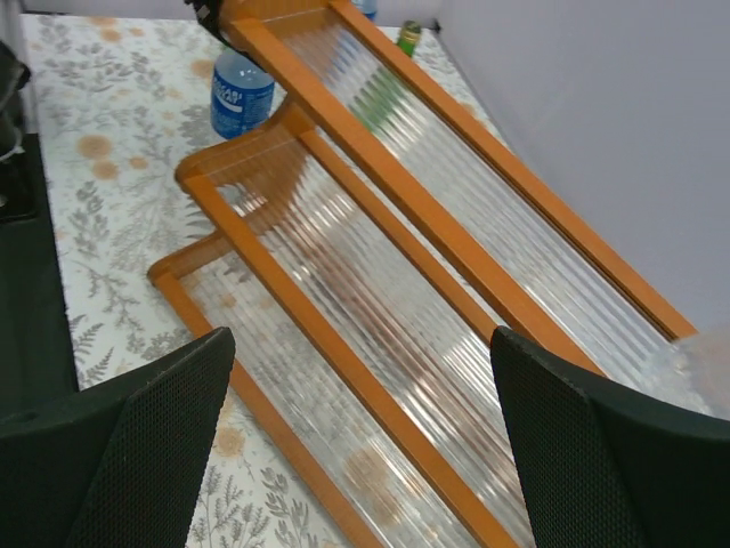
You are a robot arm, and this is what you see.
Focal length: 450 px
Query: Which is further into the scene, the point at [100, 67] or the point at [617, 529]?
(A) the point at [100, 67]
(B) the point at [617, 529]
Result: A
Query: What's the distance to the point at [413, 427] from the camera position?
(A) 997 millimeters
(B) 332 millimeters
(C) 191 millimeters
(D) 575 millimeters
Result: B
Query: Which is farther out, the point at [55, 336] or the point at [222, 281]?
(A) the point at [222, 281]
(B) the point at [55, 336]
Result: A
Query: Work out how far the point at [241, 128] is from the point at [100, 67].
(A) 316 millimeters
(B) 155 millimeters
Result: A
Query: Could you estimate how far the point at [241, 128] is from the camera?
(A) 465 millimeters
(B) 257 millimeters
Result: A
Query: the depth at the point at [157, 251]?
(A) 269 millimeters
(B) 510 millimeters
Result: B
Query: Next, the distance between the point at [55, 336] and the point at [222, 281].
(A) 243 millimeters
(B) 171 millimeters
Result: B
